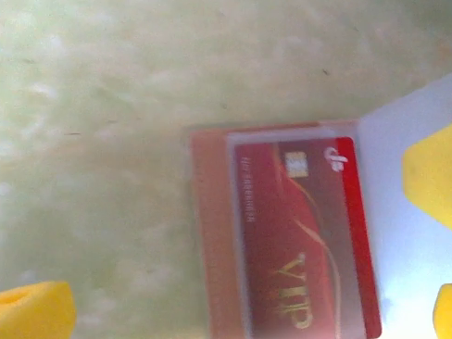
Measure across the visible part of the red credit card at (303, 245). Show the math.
True size ≈ 5.5 cm
Edge pixels: (239, 252), (367, 239)
Apparent size = √((367 − 239)² + (252 − 239)²) = 129 px
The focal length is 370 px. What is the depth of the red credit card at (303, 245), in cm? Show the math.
Depth = focal length × true size / apparent size = 370 × 5.5 / 129 = 15.8 cm
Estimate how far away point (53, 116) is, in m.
0.16
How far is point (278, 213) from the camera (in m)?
0.15
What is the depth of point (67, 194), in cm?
15.3
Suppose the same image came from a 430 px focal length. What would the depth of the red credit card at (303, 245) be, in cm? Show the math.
Depth = focal length × true size / apparent size = 430 × 5.5 / 129 = 18.3 cm
